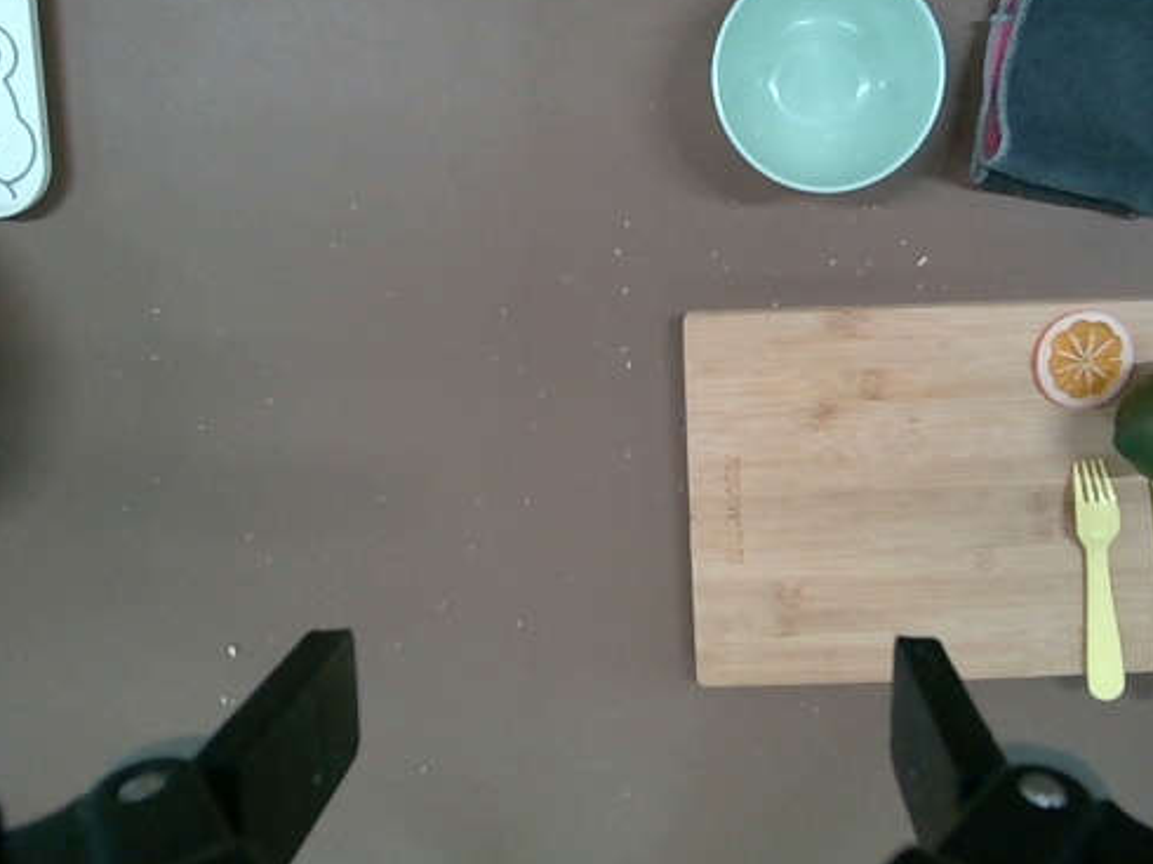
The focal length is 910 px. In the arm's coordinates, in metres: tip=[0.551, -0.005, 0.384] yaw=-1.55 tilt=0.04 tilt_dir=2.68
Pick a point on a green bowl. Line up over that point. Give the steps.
Green bowl: pixel (831, 69)
Spot straight below the gripper: (681, 330)
Offset right in the image ≈ 0.086 m
Offset up in the image ≈ 0.145 m
Image right, in the arm's axes = (cos(yaw), sin(yaw)) = (cos(-1.55), sin(-1.55)) = (0.021, -1.000)
Image up, in the arm's axes = (-sin(yaw), cos(yaw)) = (1.000, 0.021)
Move = offset right × image right + offset up × image up = 0.086 × (0.021, -1.000) + 0.145 × (1.000, 0.021) = (0.147, -0.083) m
New position = tip + move = (0.551, -0.005) + (0.147, -0.083) = (0.698, -0.088) m
Distance to move = √(0.147² + (-0.083)²) = 0.169 m
Lined up to begin with (within 0.02 m)? 0.169 ≥ 0.02, so no
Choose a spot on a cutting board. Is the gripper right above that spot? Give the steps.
Cutting board: pixel (878, 450)
Spot straight below the gripper: (681, 330)
Offset right in the image ≈ 0.116 m
Offset up in the image ≈ -0.074 m
Image right, in the arm's axes = (cos(yaw), sin(yaw)) = (cos(-1.55), sin(-1.55)) = (0.021, -1.000)
Image up, in the arm's axes = (-sin(yaw), cos(yaw)) = (1.000, 0.021)
Move = offset right × image right + offset up × image up = 0.116 × (0.021, -1.000) + (-0.074) × (1.000, 0.021) = (-0.072, -0.118) m
New position = tip + move = (0.551, -0.005) + (-0.072, -0.118) = (0.479, -0.123) m
Distance to move = √((-0.072)² + (-0.118)²) = 0.138 m
Lined up (within 0.02 m)? 0.138 ≥ 0.02, so no
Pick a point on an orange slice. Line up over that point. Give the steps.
Orange slice: pixel (1081, 363)
Spot straight below the gripper: (681, 330)
Offset right in the image ≈ 0.233 m
Offset up in the image ≈ -0.022 m
Image right, in the arm's axes = (cos(yaw), sin(yaw)) = (cos(-1.55), sin(-1.55)) = (0.021, -1.000)
Image up, in the arm's axes = (-sin(yaw), cos(yaw)) = (1.000, 0.021)
Move = offset right × image right + offset up × image up = 0.233 × (0.021, -1.000) + (-0.022) × (1.000, 0.021) = (-0.017, -0.233) m
New position = tip + move = (0.551, -0.005) + (-0.017, -0.233) = (0.534, -0.238) m
Distance to move = √((-0.017)² + (-0.233)²) = 0.234 m
Lined up to begin with (within 0.02 m)? 0.234 ≥ 0.02, so no
